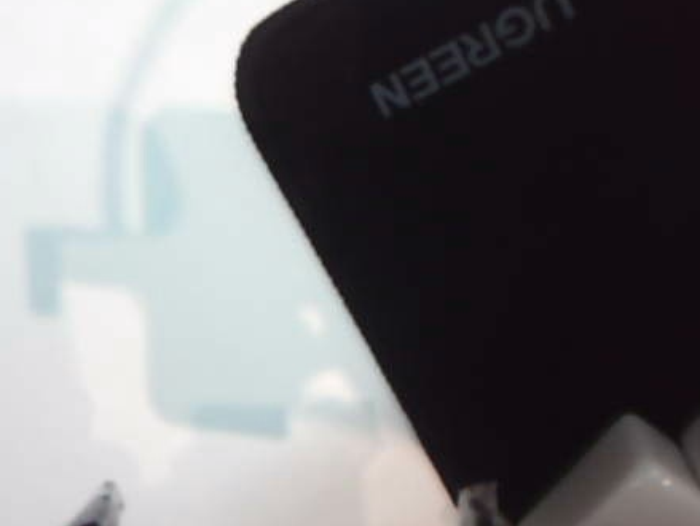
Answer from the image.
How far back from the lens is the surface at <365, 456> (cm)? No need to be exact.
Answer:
15 cm
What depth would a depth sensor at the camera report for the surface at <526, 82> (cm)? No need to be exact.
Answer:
12 cm
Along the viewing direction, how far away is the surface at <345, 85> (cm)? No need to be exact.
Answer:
13 cm
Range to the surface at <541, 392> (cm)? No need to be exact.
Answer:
13 cm
